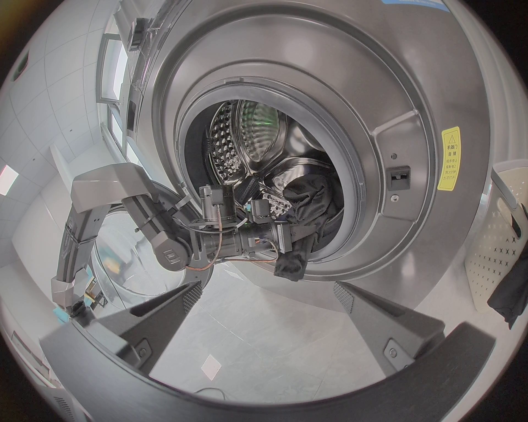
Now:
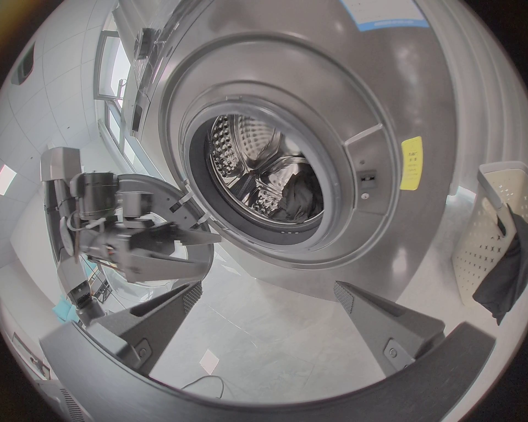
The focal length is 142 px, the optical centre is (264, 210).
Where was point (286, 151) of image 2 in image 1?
[291, 152]
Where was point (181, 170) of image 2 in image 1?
[177, 170]
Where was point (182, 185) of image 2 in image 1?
[178, 187]
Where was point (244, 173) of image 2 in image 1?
[247, 176]
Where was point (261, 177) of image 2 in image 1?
[265, 179]
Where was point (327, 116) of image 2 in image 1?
[352, 99]
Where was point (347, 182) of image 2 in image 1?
[374, 182]
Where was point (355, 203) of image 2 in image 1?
[381, 207]
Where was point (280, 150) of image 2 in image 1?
[285, 151]
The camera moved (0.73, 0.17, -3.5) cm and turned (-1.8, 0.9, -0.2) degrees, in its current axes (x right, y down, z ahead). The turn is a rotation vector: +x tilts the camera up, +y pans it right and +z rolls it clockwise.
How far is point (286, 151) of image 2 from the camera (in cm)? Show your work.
Match in image 1: (291, 152)
Lens distortion: small
Corrected for the turn = (291, 152) rotated by (1.8, -0.9, 0.2) degrees = (289, 147)
Parallax in y = 147 - 151 = -4 px, too small to triangulate
Depth ≈ 46.4 cm
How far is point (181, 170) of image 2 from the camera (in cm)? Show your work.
Match in image 1: (177, 170)
Lens distortion: too large to triangulate
Depth ≈ 31.4 cm
